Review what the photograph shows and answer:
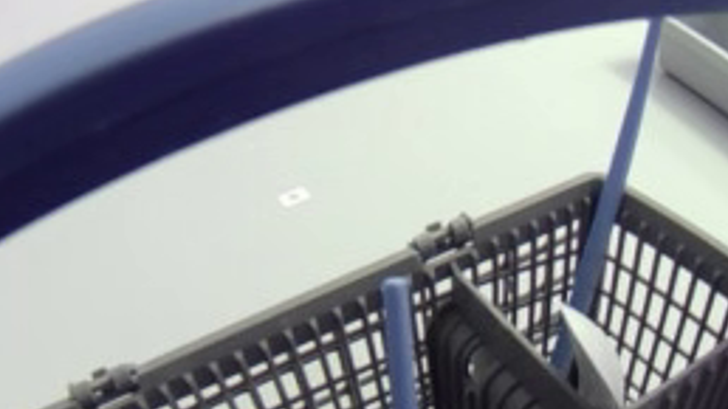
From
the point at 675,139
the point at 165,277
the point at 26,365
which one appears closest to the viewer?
the point at 26,365

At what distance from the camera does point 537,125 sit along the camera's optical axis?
0.457m

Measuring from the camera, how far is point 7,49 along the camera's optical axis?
53.1cm

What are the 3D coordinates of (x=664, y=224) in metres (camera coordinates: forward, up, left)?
(0.173, -0.004, -0.088)

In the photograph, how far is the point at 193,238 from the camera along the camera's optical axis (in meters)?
0.403

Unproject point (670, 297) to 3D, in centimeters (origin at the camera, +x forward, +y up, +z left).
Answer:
(17.5, -2.7, -9.2)

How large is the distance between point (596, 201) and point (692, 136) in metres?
0.292

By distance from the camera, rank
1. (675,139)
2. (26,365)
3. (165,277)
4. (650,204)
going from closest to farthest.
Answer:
(650,204) → (26,365) → (165,277) → (675,139)

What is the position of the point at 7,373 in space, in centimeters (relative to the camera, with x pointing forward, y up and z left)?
(32.6, -9.3, 21.3)

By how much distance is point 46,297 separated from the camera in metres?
0.378

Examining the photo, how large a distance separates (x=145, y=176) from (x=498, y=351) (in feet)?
1.273

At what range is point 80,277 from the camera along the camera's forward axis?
1.277ft

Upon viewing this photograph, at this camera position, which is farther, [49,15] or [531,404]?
[49,15]

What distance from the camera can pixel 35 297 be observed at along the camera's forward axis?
0.381 metres

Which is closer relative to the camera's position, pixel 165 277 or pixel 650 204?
pixel 650 204

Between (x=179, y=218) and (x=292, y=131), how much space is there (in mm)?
124

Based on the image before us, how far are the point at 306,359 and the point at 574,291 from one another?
84 mm

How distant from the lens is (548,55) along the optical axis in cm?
56.2

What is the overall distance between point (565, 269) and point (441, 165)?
0.780 feet

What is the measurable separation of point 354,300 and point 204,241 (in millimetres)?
252

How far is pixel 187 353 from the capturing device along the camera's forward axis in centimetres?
15.6

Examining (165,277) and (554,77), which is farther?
(554,77)

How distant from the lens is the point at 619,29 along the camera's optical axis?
600mm
